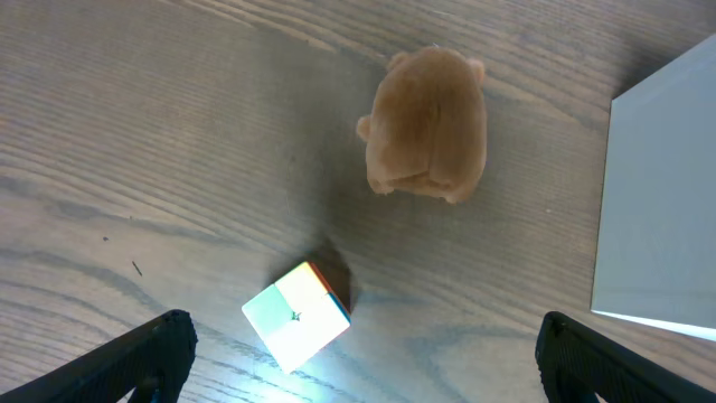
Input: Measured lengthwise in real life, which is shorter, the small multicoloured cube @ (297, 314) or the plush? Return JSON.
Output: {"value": "small multicoloured cube"}
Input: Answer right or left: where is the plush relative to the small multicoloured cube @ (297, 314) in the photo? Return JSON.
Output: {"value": "right"}
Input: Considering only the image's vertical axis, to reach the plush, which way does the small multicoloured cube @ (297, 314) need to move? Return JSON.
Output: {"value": "up"}
